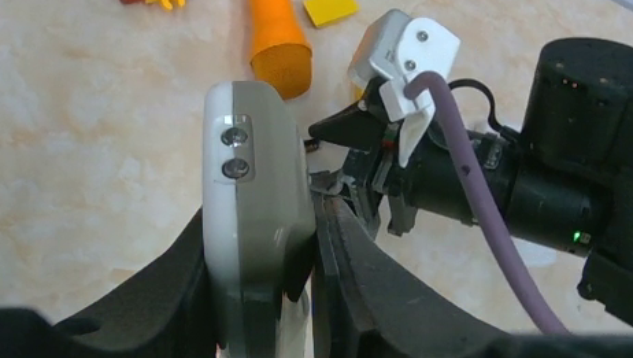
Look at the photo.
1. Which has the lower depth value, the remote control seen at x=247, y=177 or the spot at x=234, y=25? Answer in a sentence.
Of the two, the remote control seen at x=247, y=177 and the spot at x=234, y=25, the one nearest the camera is the remote control seen at x=247, y=177.
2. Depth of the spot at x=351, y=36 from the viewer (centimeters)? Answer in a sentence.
The spot at x=351, y=36 lies at roughly 53.2 cm from the camera.
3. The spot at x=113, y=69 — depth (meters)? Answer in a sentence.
Relative to the camera, the spot at x=113, y=69 sits at a depth of 0.415 m.
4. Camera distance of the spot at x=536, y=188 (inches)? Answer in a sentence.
The camera sees the spot at x=536, y=188 at a depth of 13.3 in.
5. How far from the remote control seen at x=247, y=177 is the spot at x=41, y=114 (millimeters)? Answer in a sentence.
As the crow flies, the spot at x=41, y=114 to the remote control seen at x=247, y=177 is 324 mm.
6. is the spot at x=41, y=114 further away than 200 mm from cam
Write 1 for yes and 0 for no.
1
